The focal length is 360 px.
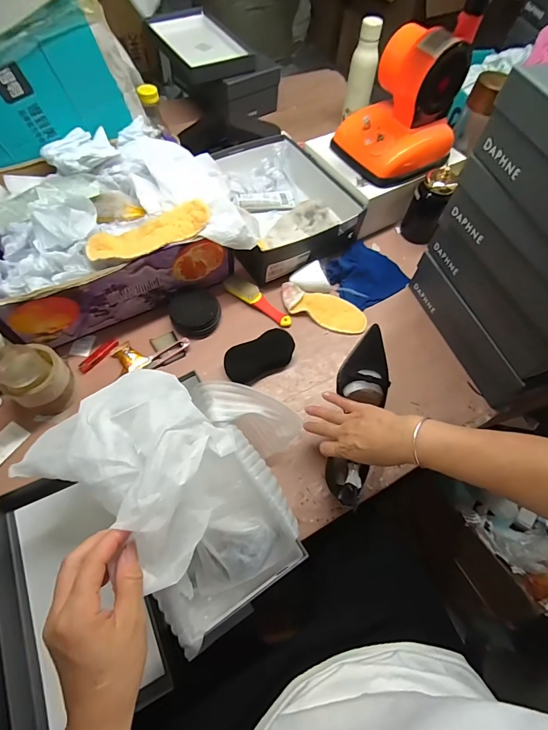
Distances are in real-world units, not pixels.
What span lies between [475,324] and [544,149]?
28.0 cm

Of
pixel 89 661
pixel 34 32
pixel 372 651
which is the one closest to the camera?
pixel 89 661

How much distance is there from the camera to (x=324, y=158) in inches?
30.46

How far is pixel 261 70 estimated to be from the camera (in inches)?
37.37

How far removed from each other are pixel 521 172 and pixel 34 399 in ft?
2.376

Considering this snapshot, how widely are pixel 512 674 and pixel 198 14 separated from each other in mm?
2044

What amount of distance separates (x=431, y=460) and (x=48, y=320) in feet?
1.972

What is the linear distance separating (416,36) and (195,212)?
51.7cm

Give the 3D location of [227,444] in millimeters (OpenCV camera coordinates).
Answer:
(-48, 82, 371)

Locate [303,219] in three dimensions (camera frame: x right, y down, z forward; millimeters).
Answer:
(64, -313, 773)

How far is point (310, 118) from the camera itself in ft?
3.612

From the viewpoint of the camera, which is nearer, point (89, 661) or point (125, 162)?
point (89, 661)

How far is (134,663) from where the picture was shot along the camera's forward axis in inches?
10.50

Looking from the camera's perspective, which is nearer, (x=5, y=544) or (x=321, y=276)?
(x=5, y=544)

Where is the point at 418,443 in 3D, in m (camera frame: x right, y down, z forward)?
(0.161, 0.087, 0.398)

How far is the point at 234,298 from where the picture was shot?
716 mm

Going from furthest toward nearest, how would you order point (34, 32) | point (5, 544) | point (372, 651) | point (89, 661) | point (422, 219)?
point (422, 219), point (34, 32), point (5, 544), point (372, 651), point (89, 661)

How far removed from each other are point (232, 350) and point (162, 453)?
1.098 feet

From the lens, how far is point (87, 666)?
0.246 meters

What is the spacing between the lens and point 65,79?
0.603 m

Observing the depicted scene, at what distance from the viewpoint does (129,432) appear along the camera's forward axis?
0.369 m

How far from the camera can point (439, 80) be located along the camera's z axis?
2.166 feet

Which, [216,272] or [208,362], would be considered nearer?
[208,362]
